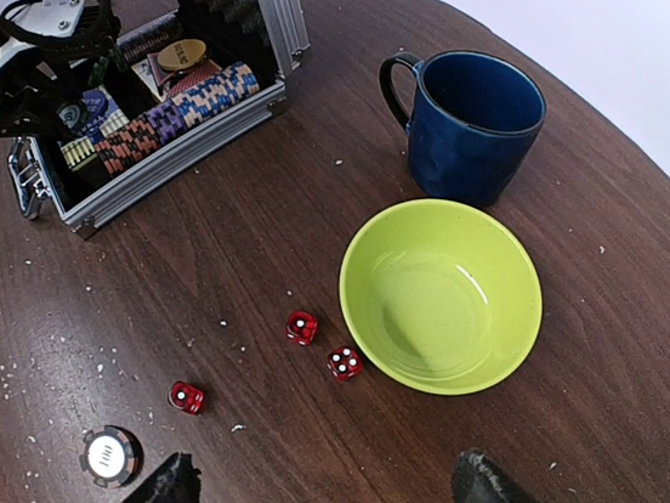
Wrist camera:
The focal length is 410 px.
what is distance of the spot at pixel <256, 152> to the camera Approx. 32 cm.
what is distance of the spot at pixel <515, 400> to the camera Approx. 23 cm.
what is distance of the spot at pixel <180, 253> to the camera Approx. 28 cm.
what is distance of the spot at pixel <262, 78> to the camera Approx. 32 cm.
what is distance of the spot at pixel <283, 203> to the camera Approx. 30 cm.
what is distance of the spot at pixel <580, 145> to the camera Approx. 34 cm.
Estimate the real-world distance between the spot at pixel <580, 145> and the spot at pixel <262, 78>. Approx. 30 cm.
